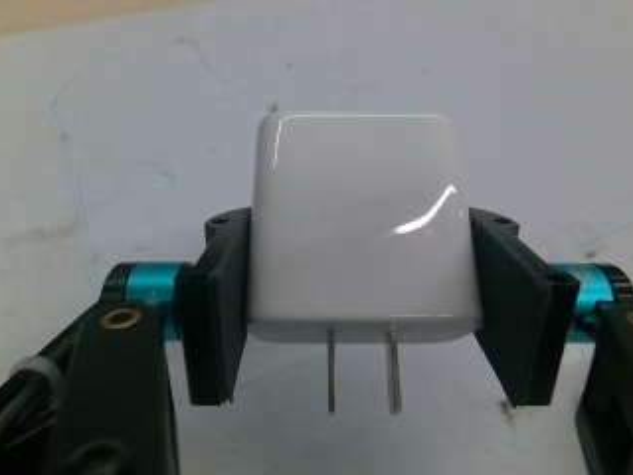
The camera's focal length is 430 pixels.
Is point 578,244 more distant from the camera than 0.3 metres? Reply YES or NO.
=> NO
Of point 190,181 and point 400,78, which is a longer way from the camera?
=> Point 400,78
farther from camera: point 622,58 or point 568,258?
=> Point 622,58
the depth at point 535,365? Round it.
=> 0.08 metres
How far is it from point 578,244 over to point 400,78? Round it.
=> 0.12 metres
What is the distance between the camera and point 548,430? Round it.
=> 0.14 metres
